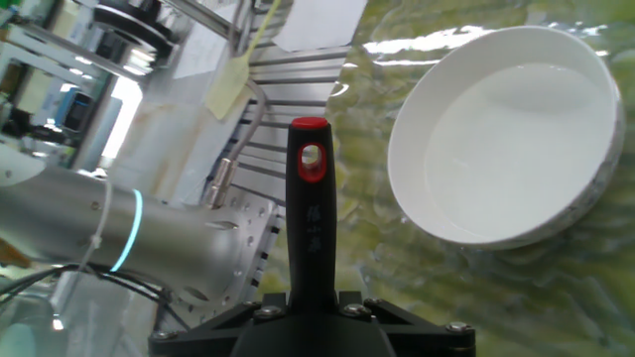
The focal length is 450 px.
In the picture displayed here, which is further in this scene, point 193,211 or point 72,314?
point 72,314

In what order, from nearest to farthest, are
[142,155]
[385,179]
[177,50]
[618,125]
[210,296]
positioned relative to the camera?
[618,125]
[385,179]
[210,296]
[142,155]
[177,50]

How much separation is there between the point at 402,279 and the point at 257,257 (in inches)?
10.16

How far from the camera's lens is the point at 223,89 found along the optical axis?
0.901 meters

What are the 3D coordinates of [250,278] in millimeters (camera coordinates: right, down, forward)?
(-101, 150, 647)

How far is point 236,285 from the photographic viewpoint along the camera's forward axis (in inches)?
25.73

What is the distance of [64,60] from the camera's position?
7.986 feet

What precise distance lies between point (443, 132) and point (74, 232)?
44.1 centimetres

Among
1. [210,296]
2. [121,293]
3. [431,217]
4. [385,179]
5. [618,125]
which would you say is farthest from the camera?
[121,293]

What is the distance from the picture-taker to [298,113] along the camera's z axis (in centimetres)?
70.2

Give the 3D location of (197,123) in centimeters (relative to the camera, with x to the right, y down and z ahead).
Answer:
(-30.4, -12.6, 111.1)

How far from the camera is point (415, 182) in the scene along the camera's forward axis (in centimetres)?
41.4

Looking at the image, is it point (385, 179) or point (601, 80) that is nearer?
point (601, 80)

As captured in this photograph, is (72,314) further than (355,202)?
Yes

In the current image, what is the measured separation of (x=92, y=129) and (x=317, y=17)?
1.774 m

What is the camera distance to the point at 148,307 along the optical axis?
2.770 feet

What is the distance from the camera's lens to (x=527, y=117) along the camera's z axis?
1.295 ft

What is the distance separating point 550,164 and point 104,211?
49.7 cm

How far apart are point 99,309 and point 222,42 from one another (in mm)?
789

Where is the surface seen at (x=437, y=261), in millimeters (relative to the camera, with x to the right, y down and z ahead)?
(113, 85, 437)

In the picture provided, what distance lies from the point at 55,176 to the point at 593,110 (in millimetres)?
562

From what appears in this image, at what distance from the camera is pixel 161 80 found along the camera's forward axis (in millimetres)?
1468

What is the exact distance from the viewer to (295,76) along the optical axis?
2.448 feet
